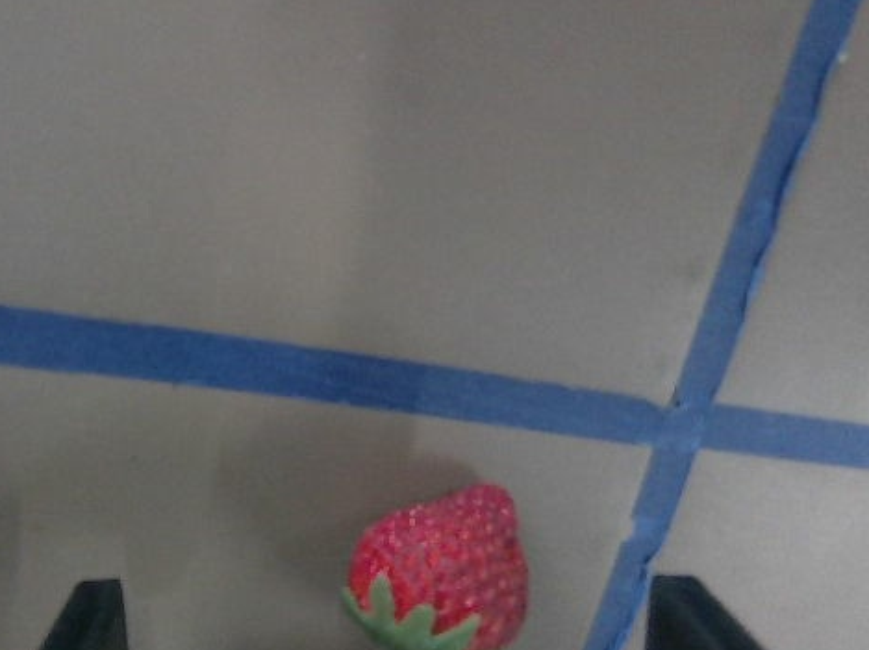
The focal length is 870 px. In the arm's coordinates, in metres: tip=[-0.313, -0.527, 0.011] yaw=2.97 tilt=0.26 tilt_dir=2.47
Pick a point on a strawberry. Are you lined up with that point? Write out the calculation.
Strawberry: pixel (436, 591)
Spot straight below the gripper: (382, 604)
Gap right in the picture ≈ 0.004 m
Gap up in the picture ≈ 0.013 m
Picture right, in the arm's axes = (cos(yaw), sin(yaw)) = (cos(2.97), sin(2.97)) = (-0.985, 0.171)
Picture up, in the arm's axes = (-sin(yaw), cos(yaw)) = (-0.171, -0.985)
Move = gap right × picture right + gap up × picture up = 0.004 × (-0.985, 0.171) + 0.013 × (-0.171, -0.985) = (-0.006, -0.012) m
Target = tip + move = (-0.313, -0.527) + (-0.006, -0.012) = (-0.319, -0.539) m
Distance to move = √((-0.006)² + (-0.012)²) = 0.013 m
Lined up (within 0.02 m)? 0.013 < 0.02, so yes
